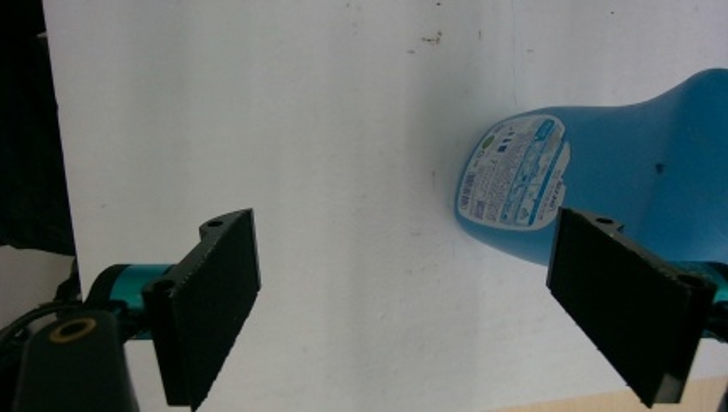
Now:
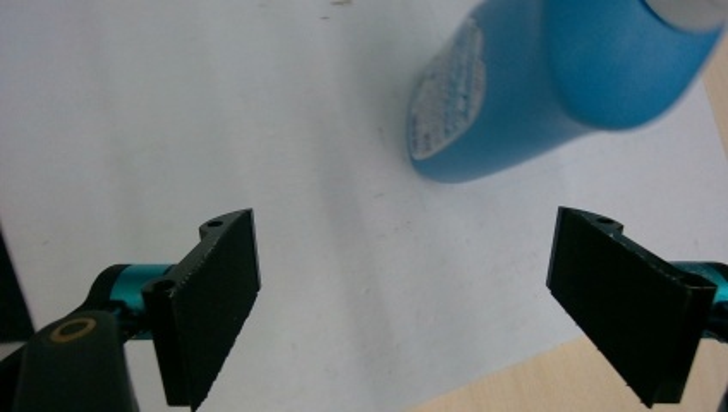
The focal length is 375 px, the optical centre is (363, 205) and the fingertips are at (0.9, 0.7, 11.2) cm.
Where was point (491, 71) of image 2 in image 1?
[569, 195]
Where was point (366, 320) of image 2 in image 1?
[374, 342]
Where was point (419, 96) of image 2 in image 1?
[482, 159]
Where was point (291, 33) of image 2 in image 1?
[374, 59]
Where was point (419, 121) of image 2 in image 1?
[476, 183]
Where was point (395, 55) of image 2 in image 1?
[468, 105]
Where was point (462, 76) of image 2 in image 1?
[537, 178]
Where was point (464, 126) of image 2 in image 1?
[525, 226]
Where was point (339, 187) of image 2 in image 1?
[380, 218]
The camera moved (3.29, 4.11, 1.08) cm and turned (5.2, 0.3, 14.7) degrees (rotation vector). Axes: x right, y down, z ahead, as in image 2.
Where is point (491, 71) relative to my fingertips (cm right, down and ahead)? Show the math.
In image 1: (569, 195)
Lens distortion: small
With the camera's turn undone = (569, 195) rotated by (-5.2, -0.3, -14.7) degrees = (561, 177)
Parallax in y = 177 - 71 = 106 px
Pixels from centre = 177 - 205 = -28 px
Depth = (focal length * move down - pixels from centre * move ahead) / parallax = (375 * 4.11 - (-28) * 1.08) / 106 = (1541.25 - (-30.24)) / 106 = 1571.49 / 106 = 14.8 cm
Right of the camera = (x - centre x) * depth / focal length = (491 - 363) * 14.8 / 375 = 5.1 cm
Down from the camera = (y - centre y) * depth / focal length = (71 - 205) * 14.8 / 375 = -5.3 cm
From the fingertips = (right, down, depth) - fingertips = (5.1, -5.3, 14.8) - (0.9, 0.7, 11.2) = (4.2, -6.0, 3.6) cm
Between the fingers? no
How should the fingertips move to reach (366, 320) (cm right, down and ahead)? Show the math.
In image 1: (374, 342)
Lens distortion: small
With the camera's turn undone = (374, 342) rotated by (-5.2, -0.3, -14.7) degrees = (413, 374)
Parallax in y = 374 - 320 = 54 px
Pixels from centre = 374 - 205 = 169 px
Depth = (focal length * move down - pixels from centre * move ahead) / parallax = (375 * 4.11 - 169 * 1.08) / 54 = (1541.25 - 182.52) / 54 = 1358.73 / 54 = 25.2 cm
Right of the camera = (x - centre x) * depth / focal length = (366 - 363) * 25.2 / 375 = 0.2 cm
Down from the camera = (y - centre y) * depth / focal length = (320 - 205) * 25.2 / 375 = 7.7 cm
From the fingertips = (right, down, depth) - fingertips = (0.2, 7.7, 25.2) - (0.9, 0.7, 11.2) = (-0.7, 7.0, 14.0) cm
Between the fingers? no
